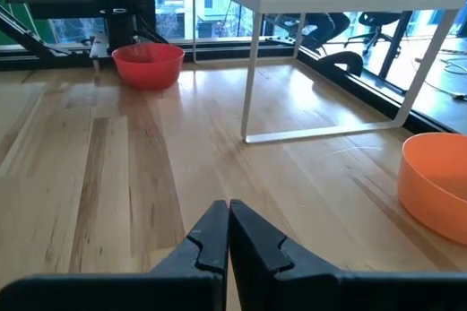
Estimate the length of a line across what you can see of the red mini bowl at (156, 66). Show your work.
Real size: about 9.9 cm
Edge pixels: (116, 66), (180, 66)
Size in the image = 180 - 116 = 64 px
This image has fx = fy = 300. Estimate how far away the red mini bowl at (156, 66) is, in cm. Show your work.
Depth = focal length * real size / size in the image = 300 * 9.9 / 64 = 46.4 cm
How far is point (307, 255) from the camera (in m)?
0.067
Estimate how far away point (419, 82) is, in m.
0.357
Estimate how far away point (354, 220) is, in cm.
25.6
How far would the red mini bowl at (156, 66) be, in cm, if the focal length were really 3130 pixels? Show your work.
Depth = focal length * real size / size in the image = 3130 * 9.9 / 64 = 484.2 cm
